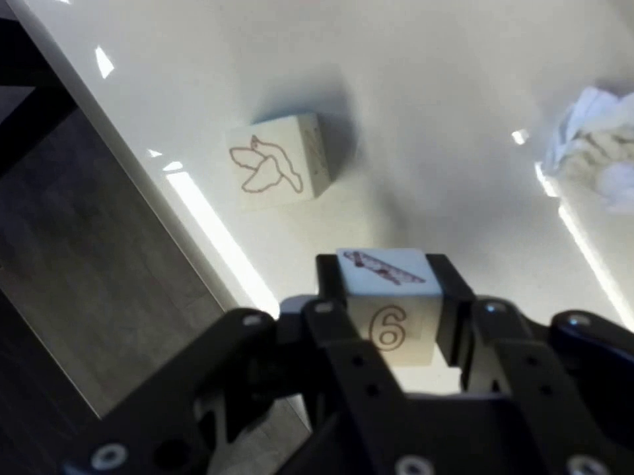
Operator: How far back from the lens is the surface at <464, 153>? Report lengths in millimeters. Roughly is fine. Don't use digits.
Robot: One hundred eighty-four millimetres
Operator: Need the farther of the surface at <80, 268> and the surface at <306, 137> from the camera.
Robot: The surface at <80, 268>
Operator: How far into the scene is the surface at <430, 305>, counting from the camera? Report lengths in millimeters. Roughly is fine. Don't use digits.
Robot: One hundred forty-five millimetres
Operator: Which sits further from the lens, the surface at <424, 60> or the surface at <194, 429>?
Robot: The surface at <424, 60>
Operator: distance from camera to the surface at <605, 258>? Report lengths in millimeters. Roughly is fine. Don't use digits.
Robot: One hundred eighty-five millimetres
